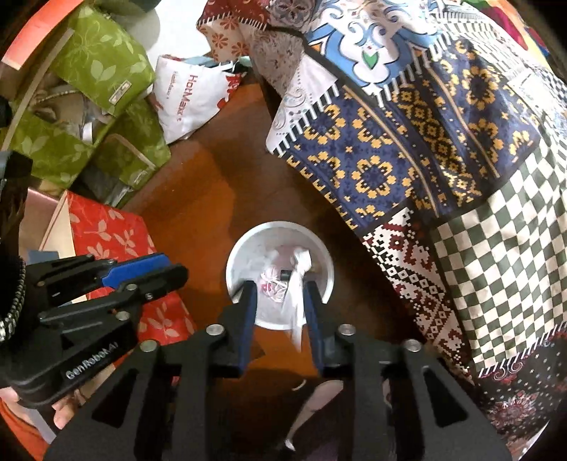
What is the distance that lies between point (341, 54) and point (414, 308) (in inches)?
10.64

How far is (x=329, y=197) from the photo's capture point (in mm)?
222

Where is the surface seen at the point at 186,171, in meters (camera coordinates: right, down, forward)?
(-0.303, -0.212, 0.667)

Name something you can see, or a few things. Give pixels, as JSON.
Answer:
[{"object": "squeezed tube", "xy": [298, 283]}]

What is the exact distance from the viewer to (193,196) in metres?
0.644

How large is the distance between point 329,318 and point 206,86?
2.480ft

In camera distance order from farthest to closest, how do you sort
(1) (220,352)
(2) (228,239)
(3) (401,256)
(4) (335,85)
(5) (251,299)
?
(2) (228,239) → (3) (401,256) → (4) (335,85) → (5) (251,299) → (1) (220,352)

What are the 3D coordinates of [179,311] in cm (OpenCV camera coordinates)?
(-26.8, 21.3, 53.7)

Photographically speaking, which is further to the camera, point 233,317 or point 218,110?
point 218,110

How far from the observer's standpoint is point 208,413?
42 mm

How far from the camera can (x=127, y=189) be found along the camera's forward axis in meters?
0.666

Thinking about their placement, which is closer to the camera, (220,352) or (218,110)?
(220,352)

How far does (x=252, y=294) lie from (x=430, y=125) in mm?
185

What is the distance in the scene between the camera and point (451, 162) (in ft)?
0.437

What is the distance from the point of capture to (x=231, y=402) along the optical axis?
1.691ft

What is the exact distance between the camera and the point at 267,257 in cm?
53.0

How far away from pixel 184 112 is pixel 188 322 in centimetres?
66.2

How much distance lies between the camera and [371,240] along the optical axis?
221 mm
